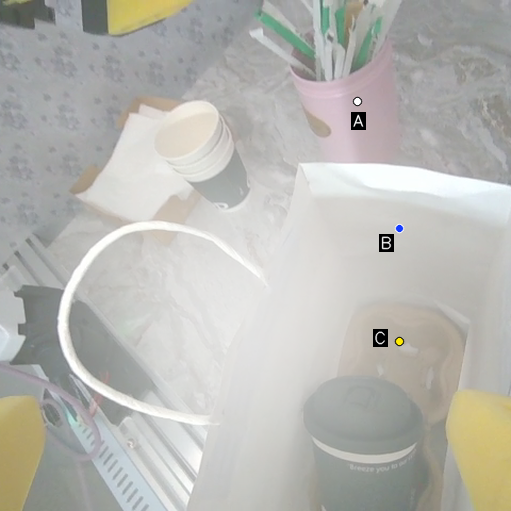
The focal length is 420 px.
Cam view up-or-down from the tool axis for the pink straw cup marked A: Up
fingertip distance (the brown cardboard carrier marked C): 362 millimeters
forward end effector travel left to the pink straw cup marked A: 396 millimeters
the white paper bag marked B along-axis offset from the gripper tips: 177 millimeters
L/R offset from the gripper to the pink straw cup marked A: 123 millimeters right
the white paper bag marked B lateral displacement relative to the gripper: 101 millimeters right
